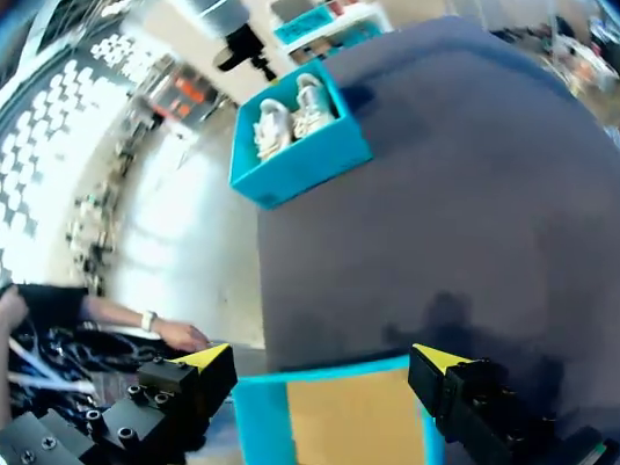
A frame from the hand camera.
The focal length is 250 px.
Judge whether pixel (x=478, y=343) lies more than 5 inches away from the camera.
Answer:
yep
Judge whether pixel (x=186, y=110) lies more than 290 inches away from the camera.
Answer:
nope
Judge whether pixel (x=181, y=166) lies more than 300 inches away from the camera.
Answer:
nope
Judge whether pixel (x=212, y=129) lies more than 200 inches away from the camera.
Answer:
nope
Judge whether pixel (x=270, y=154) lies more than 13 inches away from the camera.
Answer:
yep
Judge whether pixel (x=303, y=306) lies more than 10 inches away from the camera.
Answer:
yep
